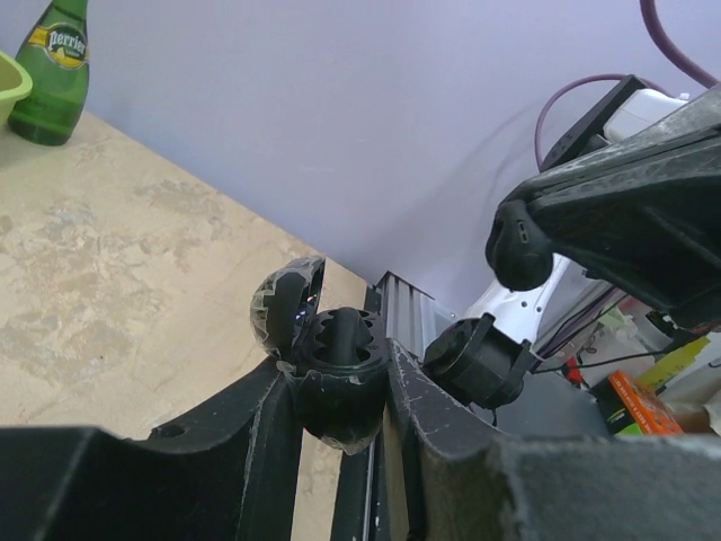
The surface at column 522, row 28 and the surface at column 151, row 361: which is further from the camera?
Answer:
surface at column 522, row 28
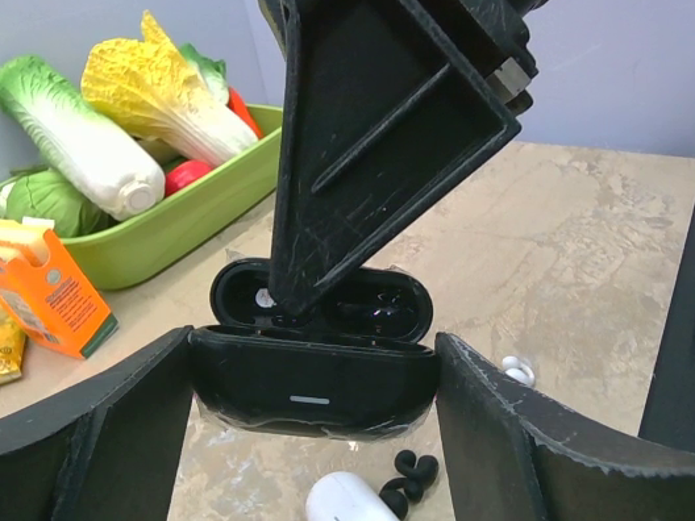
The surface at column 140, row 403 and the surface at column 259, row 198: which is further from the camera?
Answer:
surface at column 259, row 198
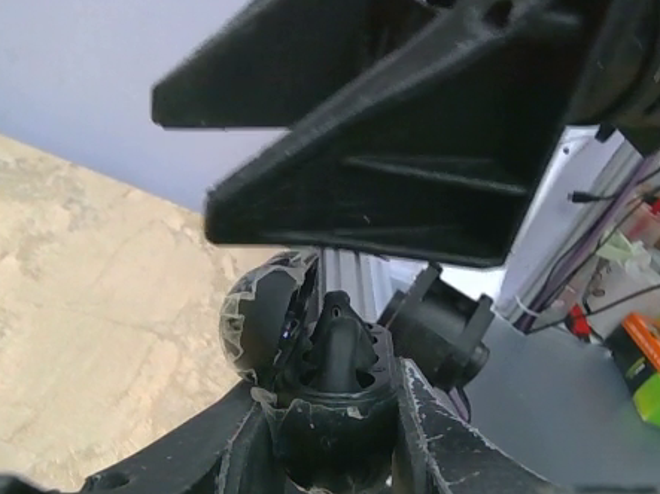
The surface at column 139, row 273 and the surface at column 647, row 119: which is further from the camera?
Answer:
surface at column 139, row 273
